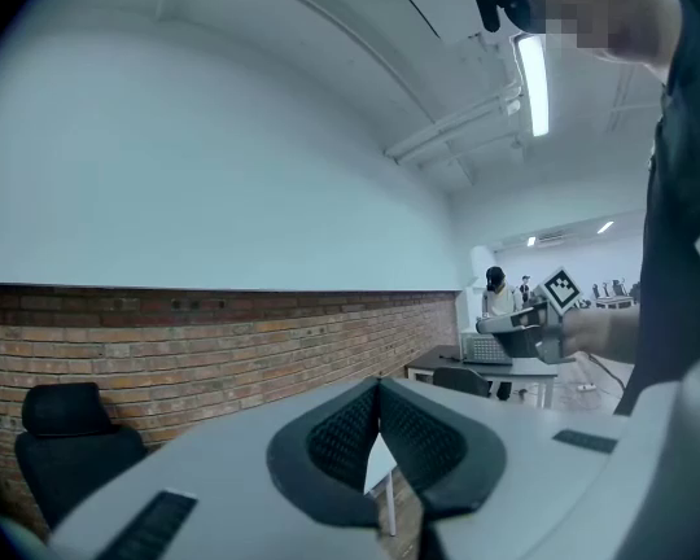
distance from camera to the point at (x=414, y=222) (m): 1.92
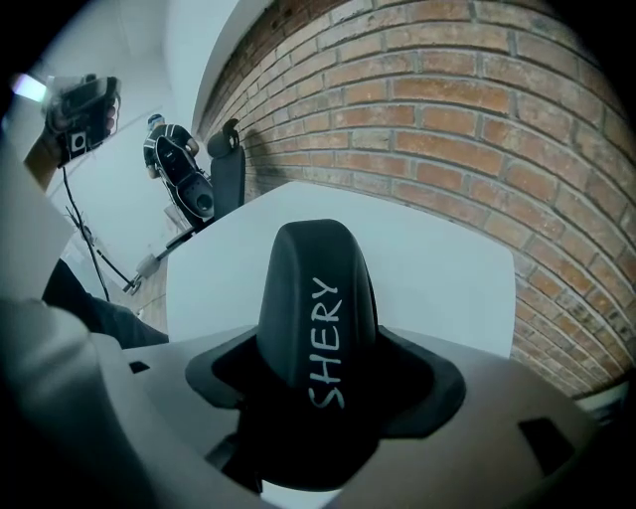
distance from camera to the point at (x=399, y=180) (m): 0.33
